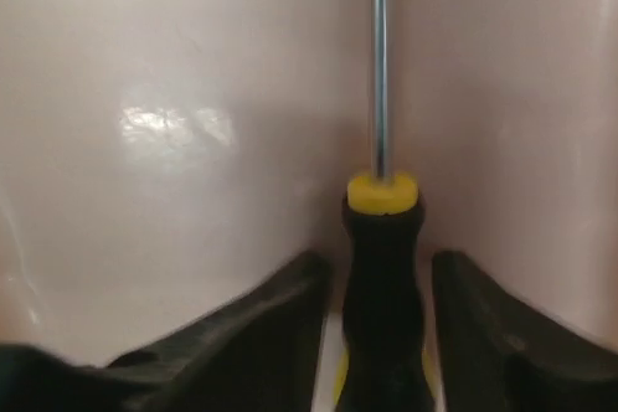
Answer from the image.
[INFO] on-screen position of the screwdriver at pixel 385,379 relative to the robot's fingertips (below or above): below
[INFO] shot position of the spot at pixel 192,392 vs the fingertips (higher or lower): lower
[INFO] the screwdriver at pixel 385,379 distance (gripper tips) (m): 0.032
